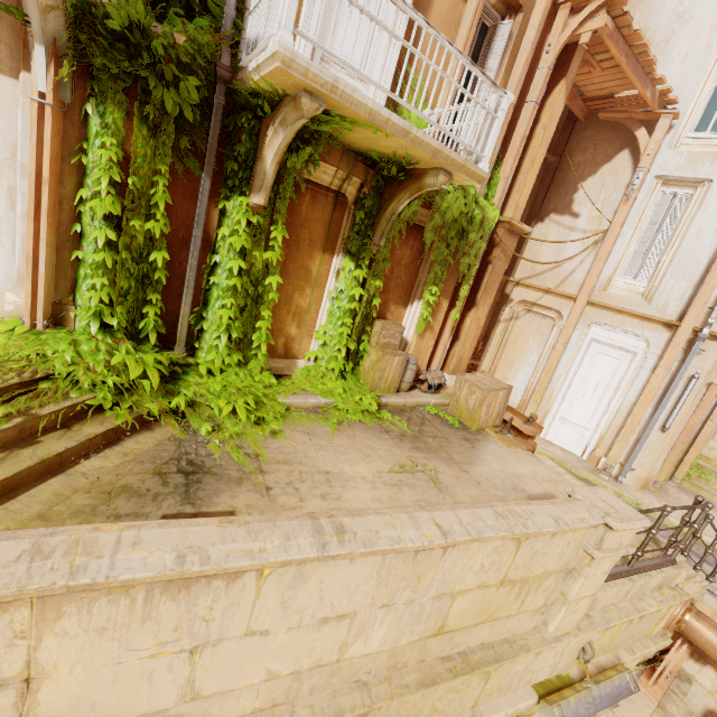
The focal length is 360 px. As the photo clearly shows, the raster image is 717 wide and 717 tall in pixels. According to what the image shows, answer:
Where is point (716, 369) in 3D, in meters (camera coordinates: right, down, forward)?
(9.02, 0.27, 9.04)

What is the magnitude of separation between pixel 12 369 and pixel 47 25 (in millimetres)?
3573

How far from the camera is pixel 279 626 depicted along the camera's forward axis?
2.28 m

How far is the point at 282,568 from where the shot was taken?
2.10m

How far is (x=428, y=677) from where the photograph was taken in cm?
310

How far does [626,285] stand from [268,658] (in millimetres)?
12401

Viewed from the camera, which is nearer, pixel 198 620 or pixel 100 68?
pixel 198 620

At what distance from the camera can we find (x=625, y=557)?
4973mm

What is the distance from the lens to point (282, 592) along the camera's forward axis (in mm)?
2174

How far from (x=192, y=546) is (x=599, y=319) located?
1195 cm

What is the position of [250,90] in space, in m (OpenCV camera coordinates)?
(-1.39, -3.46, 4.62)

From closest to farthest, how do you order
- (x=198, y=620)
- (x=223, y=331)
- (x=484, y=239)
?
1. (x=198, y=620)
2. (x=223, y=331)
3. (x=484, y=239)

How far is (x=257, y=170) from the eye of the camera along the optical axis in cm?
518

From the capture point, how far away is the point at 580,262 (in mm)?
10961

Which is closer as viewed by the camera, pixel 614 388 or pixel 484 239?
pixel 484 239

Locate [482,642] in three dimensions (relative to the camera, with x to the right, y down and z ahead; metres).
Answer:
(1.21, 2.77, 3.50)

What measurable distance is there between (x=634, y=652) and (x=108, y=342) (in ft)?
27.5

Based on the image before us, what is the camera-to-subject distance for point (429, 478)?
214 inches

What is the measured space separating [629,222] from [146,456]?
12.8 metres

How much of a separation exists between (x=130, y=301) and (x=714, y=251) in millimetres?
13046

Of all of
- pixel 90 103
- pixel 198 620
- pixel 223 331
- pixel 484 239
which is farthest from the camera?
pixel 484 239

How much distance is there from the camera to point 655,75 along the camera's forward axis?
28.1 ft

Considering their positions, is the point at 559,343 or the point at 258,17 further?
the point at 559,343
